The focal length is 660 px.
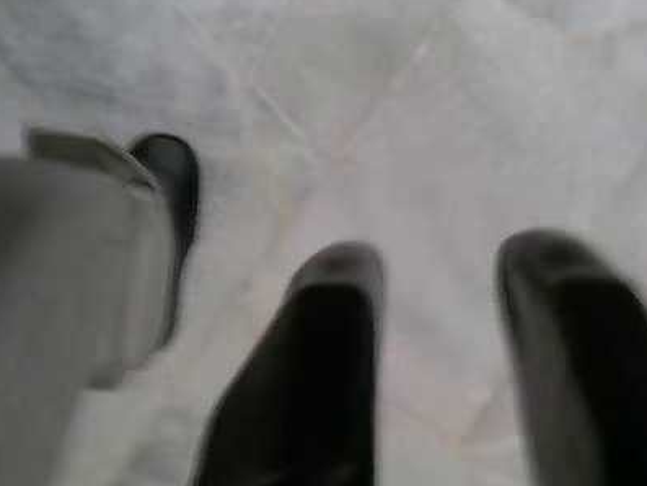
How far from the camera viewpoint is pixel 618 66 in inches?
24.53

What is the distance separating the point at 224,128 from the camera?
589 millimetres

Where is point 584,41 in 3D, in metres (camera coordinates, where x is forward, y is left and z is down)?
(0.613, -0.247, -0.190)

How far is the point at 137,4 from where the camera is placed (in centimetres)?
55.8

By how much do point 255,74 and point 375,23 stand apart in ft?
0.38

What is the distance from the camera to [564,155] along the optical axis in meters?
0.64

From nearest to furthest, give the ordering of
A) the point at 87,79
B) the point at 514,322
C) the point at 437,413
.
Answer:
the point at 514,322, the point at 87,79, the point at 437,413

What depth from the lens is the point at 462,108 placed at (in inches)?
24.13

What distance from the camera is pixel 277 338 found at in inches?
2.65

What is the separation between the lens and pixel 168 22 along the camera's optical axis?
564mm

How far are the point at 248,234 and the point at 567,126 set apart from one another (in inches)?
12.76

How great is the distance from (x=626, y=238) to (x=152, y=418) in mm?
510

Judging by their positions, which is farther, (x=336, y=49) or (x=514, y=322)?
(x=336, y=49)

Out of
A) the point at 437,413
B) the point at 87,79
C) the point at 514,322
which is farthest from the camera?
the point at 437,413

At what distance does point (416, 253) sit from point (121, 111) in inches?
11.70

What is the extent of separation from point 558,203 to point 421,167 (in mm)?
148

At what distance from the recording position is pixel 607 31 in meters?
0.61

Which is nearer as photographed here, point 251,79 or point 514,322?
point 514,322

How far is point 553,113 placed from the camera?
62.6 centimetres

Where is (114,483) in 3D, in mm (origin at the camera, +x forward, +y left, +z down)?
(657, 204, 236)

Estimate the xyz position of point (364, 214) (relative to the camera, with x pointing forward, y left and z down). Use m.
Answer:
(0.624, -0.039, -0.027)

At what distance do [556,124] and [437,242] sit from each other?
0.530 feet
